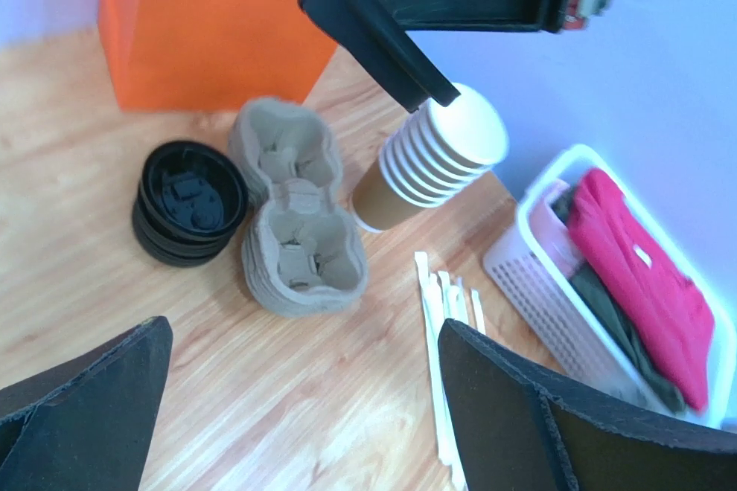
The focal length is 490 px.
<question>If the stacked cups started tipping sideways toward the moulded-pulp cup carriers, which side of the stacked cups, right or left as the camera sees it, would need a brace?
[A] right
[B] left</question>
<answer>B</answer>
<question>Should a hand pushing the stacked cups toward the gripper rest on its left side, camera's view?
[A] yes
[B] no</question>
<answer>B</answer>
